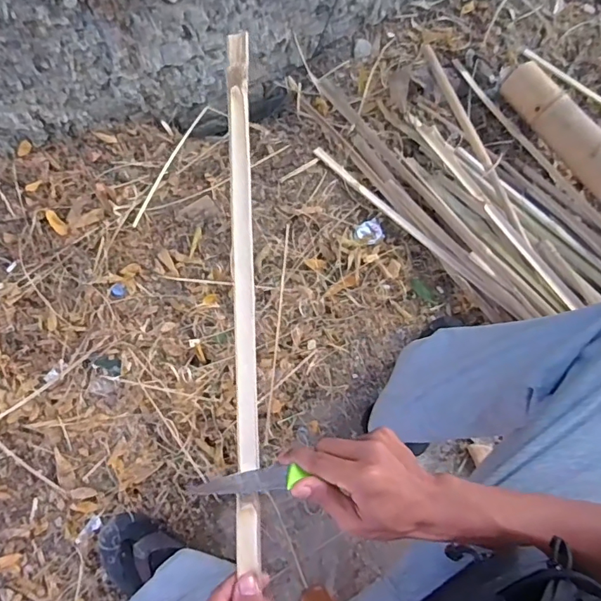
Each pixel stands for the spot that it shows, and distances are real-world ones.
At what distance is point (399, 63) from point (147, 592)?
1.057m

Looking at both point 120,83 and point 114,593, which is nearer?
point 114,593

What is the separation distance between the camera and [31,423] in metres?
0.799

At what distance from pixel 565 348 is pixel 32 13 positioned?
0.883 m

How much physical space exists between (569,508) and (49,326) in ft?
2.631

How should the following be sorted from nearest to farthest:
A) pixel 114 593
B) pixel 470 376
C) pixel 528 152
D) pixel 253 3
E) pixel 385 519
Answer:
pixel 385 519 → pixel 470 376 → pixel 114 593 → pixel 253 3 → pixel 528 152

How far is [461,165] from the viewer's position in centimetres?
93.5

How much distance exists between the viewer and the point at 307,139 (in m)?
0.989

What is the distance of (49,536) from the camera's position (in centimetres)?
76.5

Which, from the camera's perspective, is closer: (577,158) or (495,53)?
(577,158)

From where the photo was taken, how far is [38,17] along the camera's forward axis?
0.731m

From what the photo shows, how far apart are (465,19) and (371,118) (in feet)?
1.023

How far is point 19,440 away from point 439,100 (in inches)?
39.61

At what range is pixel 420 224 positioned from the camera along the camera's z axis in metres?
0.925

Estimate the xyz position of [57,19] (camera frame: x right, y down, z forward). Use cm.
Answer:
(-38.0, -43.9, 74.6)

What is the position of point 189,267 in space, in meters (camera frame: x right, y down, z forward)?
(-0.209, -0.063, 0.900)

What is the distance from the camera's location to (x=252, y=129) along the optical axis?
100.8 centimetres

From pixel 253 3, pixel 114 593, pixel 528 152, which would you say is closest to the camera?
pixel 114 593

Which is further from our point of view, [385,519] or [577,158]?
[577,158]

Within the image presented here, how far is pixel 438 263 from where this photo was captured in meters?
0.923

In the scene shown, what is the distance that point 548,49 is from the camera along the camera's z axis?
1008mm

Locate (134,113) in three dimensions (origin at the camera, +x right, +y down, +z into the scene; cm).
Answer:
(-33.7, -37.9, 96.9)

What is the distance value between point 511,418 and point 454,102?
64.8cm
